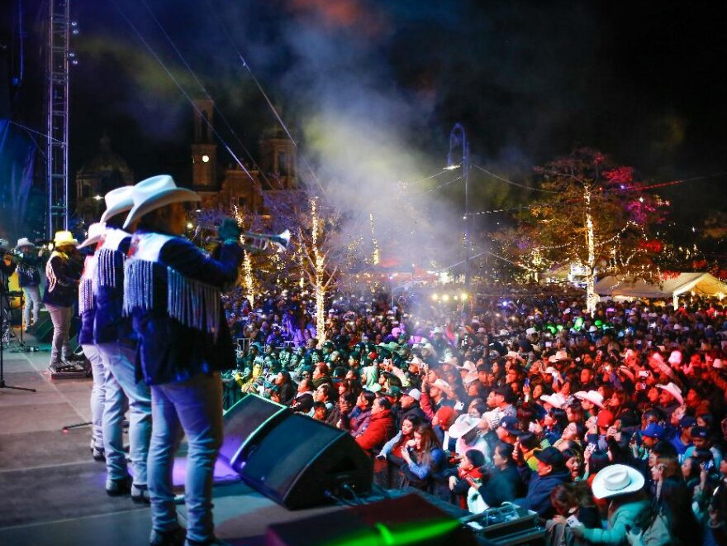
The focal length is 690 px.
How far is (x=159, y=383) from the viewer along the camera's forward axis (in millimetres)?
2540

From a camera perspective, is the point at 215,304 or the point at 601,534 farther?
the point at 601,534

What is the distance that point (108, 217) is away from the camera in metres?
3.23

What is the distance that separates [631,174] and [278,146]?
86.2 ft

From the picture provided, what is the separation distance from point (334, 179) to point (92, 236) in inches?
514

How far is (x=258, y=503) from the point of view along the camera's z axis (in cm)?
305

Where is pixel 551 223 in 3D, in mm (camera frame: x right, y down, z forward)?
(6003, -1571, 22095)

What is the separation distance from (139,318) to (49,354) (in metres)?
6.23

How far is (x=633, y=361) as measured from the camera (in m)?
9.12

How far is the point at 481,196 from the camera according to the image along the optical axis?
101ft

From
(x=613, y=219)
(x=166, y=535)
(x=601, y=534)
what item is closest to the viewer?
(x=166, y=535)

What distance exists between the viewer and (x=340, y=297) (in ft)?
80.0

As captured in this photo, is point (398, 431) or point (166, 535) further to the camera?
point (398, 431)

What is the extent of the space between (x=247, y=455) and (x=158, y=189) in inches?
55.1

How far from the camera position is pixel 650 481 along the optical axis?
4.72 m

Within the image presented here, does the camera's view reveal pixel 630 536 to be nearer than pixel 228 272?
No

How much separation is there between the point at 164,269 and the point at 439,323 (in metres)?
15.1

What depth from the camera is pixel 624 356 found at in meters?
9.91

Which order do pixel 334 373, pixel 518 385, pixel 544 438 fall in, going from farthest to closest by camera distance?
pixel 334 373 → pixel 518 385 → pixel 544 438

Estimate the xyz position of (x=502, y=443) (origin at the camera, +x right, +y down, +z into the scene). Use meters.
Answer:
(0.96, 1.18, 4.76)

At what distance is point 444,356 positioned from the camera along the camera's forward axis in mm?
11330

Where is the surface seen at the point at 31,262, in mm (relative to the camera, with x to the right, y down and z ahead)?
(-3199, -100, 6618)

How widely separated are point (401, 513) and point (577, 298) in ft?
83.9
